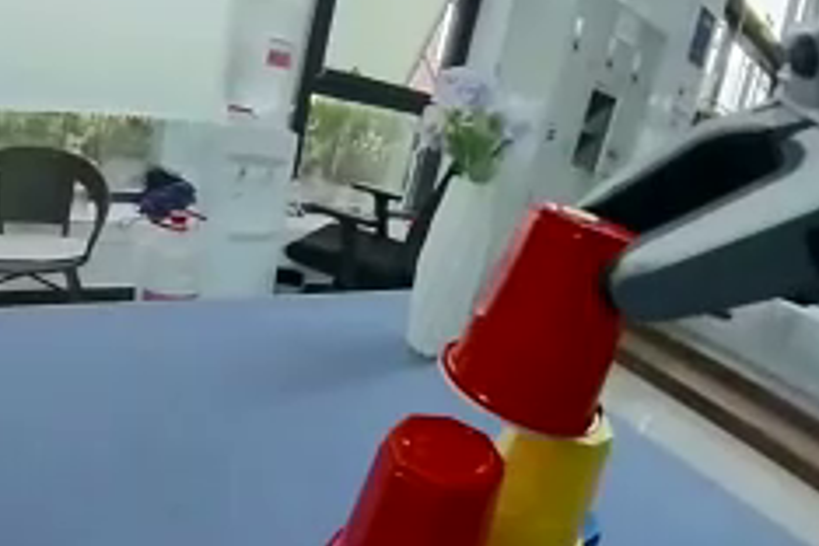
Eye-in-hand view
Exceeds 100 millimeters in width: the red cup seen at [533, 358]? Answer: No.
I need to know which is nearer the camera, the red cup seen at [533, 358] or the yellow cup seen at [547, 495]. Use a full sentence. Answer: Depth-wise, of the red cup seen at [533, 358] and the yellow cup seen at [547, 495], the nearer is the red cup.
How long do you think the red cup seen at [533, 358] is? Use a full sentence. Answer: The estimate for the length of the red cup seen at [533, 358] is 84 millimeters.
